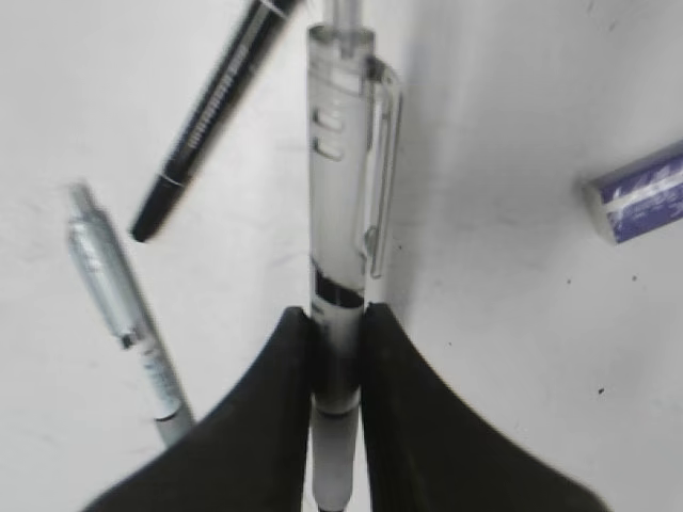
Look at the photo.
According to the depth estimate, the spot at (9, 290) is 20.9 centimetres from the camera.
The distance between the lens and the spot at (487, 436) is 7.1 centimetres.
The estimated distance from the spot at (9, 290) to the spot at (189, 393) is 8.2 centimetres.
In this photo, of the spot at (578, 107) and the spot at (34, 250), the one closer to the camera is the spot at (578, 107).
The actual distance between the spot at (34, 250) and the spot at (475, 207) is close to 16.6 centimetres.
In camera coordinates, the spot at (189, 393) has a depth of 22.0 centimetres.
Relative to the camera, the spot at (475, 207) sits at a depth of 18.3 centimetres.
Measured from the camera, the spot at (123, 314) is 20.9 centimetres away.
